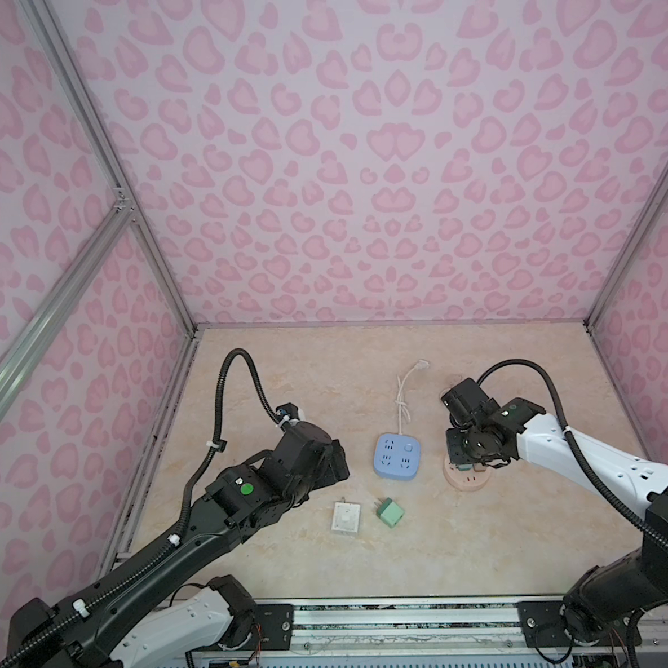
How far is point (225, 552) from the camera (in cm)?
50.2
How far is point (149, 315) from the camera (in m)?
1.08
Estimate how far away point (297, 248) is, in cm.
107.1
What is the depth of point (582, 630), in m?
0.66
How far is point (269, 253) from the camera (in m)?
1.09
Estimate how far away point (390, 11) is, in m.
0.73
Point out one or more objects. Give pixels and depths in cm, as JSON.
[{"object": "white charger plug", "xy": [345, 514], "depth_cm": 85.3}, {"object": "aluminium base rail", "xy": [427, 631], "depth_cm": 75.9}, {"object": "blue square power strip", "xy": [398, 456], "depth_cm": 93.5}]
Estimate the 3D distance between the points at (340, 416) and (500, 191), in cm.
64.8
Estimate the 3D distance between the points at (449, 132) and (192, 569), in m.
0.89
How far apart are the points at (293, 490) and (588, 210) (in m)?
0.92
